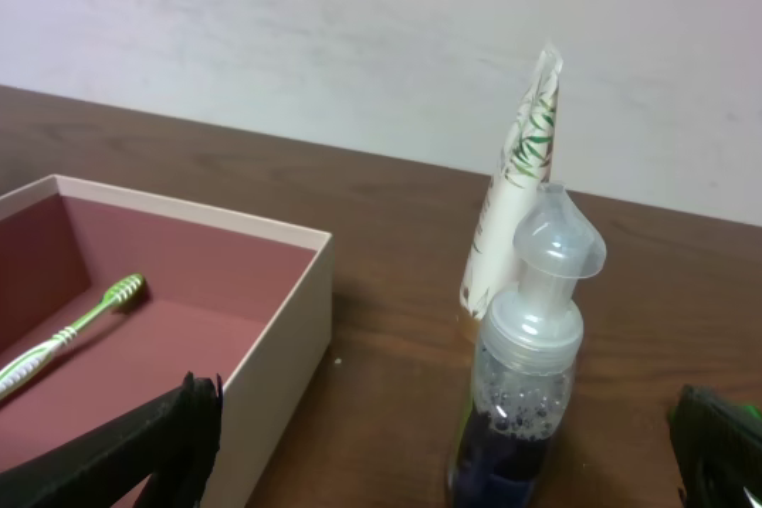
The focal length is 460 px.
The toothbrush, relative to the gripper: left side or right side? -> left
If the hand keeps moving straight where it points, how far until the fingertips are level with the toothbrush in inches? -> 5.3
